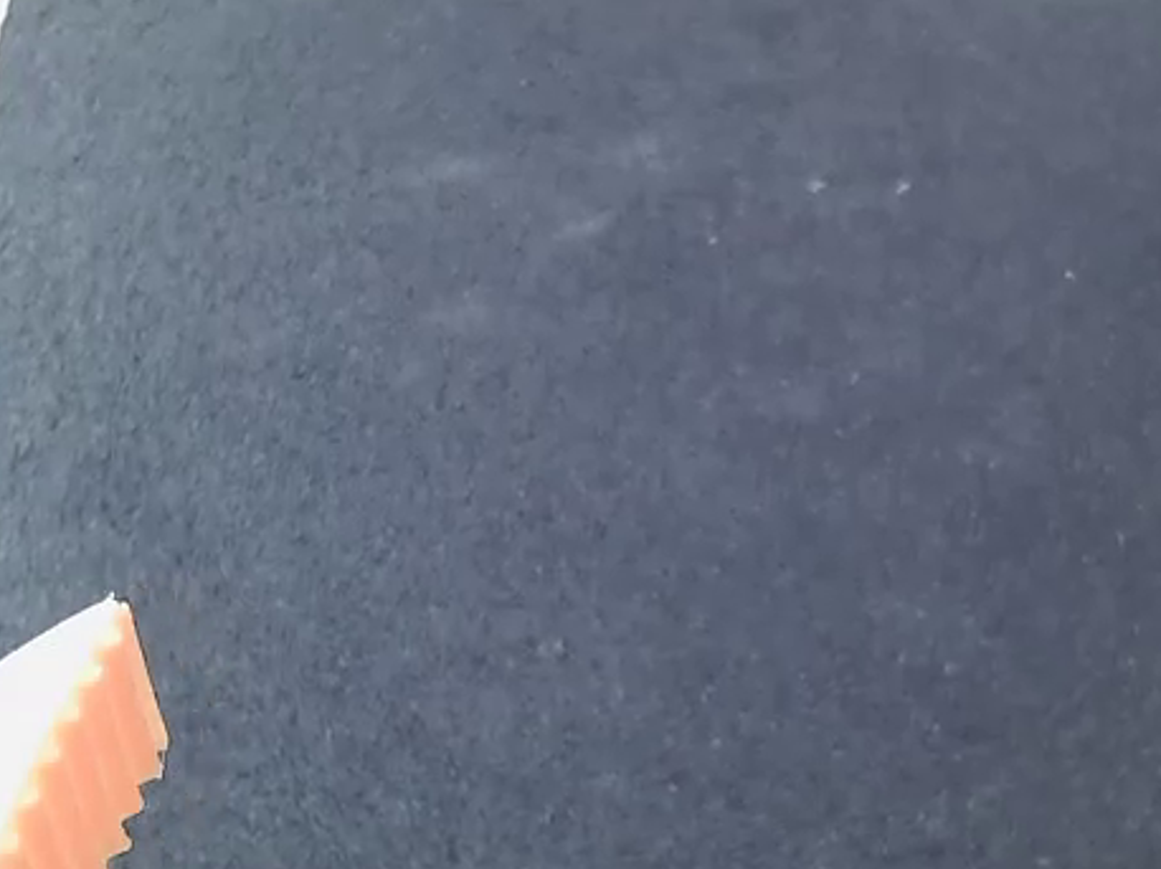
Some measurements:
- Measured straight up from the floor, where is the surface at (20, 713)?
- around 246mm
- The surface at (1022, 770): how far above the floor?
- around 0mm
